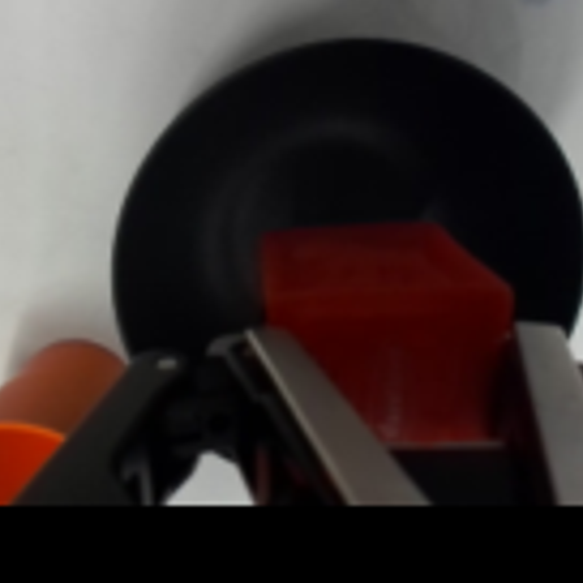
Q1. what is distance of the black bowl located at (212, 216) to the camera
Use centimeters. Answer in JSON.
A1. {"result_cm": 23.0}

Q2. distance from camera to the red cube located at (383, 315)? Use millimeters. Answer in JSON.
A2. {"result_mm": 119}

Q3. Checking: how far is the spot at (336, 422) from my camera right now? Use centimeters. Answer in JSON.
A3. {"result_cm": 8.8}

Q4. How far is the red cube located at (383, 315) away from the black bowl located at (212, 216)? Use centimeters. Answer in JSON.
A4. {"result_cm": 13.0}

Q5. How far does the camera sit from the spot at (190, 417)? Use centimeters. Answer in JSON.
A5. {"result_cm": 10.6}

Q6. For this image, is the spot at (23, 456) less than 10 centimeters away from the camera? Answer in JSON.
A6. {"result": false}

